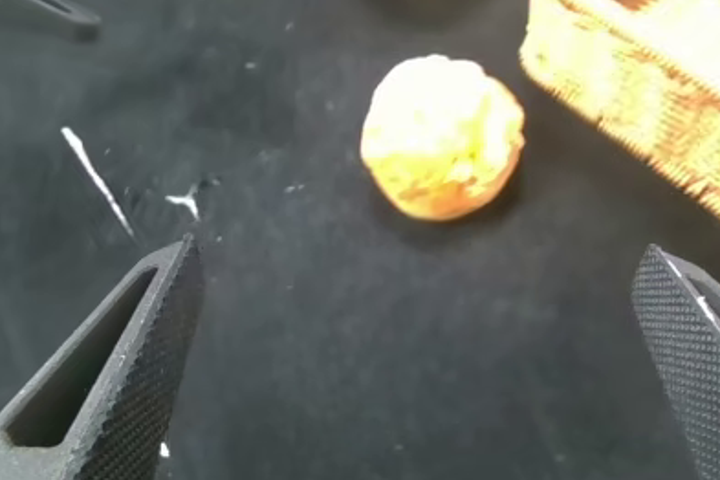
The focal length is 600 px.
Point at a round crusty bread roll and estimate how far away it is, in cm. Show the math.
Location: (444, 121)
Edge pixels: (383, 79), (497, 193)
Size in pixels = sqrt((497 - 383)**2 + (193 - 79)**2) = 161 px
Physical size ~ 7.7 cm
Depth = focal length * physical size / size in pixels = 600 * 7.7 / 161 = 28.7 cm
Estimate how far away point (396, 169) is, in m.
0.280
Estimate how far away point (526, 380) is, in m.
0.262
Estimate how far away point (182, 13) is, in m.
0.403
